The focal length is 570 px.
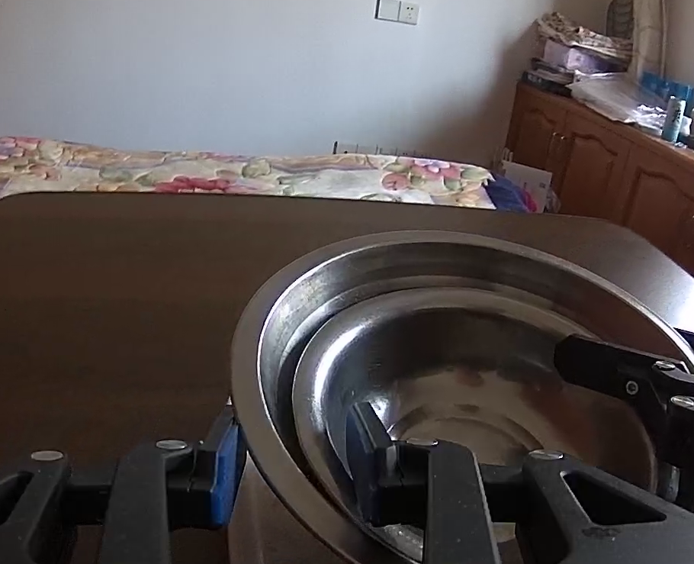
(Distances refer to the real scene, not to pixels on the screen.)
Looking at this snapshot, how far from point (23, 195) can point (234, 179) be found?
0.83 m

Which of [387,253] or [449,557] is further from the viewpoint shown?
[387,253]

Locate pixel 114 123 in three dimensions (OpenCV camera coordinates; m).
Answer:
(-0.841, -0.584, 1.901)

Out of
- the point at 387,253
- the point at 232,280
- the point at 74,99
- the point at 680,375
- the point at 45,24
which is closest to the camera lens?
the point at 680,375

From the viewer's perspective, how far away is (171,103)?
6.325 feet

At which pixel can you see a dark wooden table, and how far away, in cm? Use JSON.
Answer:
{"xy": [68, 307], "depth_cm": 30.6}

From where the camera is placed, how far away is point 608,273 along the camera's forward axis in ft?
1.54

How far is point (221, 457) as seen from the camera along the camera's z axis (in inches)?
4.07

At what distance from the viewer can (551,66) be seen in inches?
79.19

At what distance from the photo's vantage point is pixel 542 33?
206.6 cm

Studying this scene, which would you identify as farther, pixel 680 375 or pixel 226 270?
pixel 226 270

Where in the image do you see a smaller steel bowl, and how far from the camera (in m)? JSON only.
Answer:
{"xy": [350, 360], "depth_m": 0.197}

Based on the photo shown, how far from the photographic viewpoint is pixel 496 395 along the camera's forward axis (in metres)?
0.22

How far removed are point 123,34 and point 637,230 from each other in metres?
1.81

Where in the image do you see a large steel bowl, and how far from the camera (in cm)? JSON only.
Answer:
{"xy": [289, 307], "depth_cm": 18.3}

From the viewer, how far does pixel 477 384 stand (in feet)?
0.71

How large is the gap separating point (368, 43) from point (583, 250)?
1722mm

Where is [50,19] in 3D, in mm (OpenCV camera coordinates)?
(-1018, -930, 1645)

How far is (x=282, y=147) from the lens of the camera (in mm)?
2118

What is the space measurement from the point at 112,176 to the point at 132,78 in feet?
2.90

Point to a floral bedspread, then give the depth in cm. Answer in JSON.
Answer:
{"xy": [159, 173], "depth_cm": 121.9}
